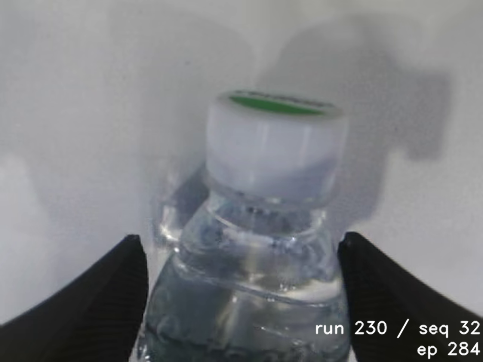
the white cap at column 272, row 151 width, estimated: 4.2 centimeters
